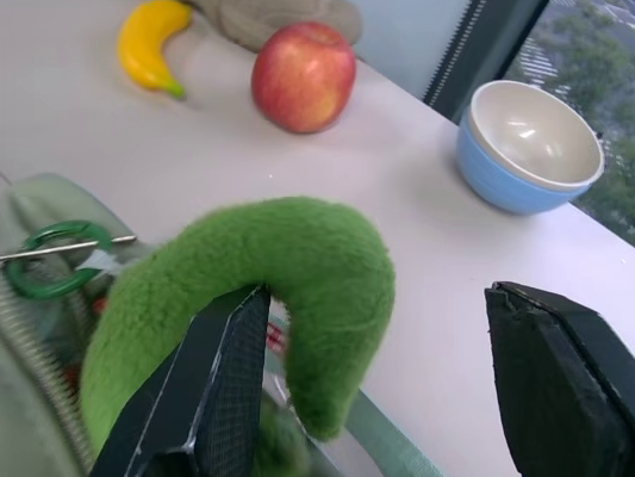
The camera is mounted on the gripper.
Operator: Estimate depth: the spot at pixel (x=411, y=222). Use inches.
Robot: about 14.3 in
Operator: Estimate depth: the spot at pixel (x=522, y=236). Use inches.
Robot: about 15.2 in
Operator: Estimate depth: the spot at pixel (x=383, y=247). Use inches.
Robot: about 4.1 in
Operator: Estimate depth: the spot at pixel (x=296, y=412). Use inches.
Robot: about 4.4 in
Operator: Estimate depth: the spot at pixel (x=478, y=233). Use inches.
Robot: about 14.8 in
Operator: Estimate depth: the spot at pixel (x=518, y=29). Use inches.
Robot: about 23.7 in
